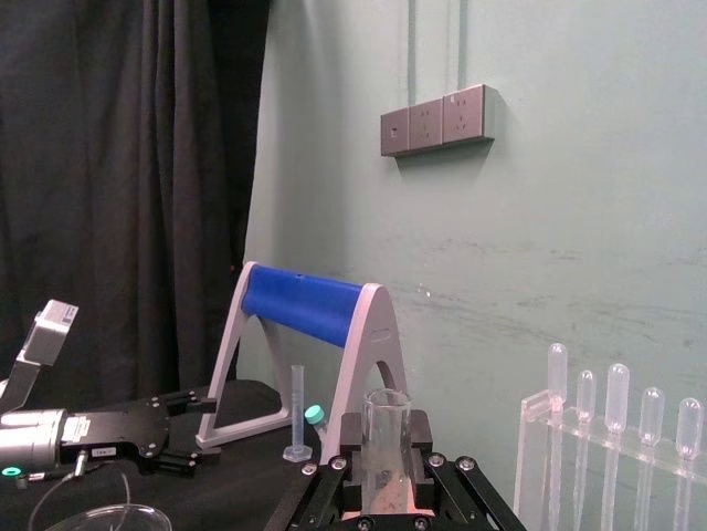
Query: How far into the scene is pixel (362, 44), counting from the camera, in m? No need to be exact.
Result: 1.02 meters
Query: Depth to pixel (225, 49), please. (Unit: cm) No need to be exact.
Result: 118 centimeters
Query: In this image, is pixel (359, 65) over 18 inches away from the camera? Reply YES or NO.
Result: YES
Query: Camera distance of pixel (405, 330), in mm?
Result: 953 millimeters
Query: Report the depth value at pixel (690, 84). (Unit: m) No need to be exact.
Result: 0.54 meters
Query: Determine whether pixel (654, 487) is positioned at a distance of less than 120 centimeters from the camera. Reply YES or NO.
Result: YES
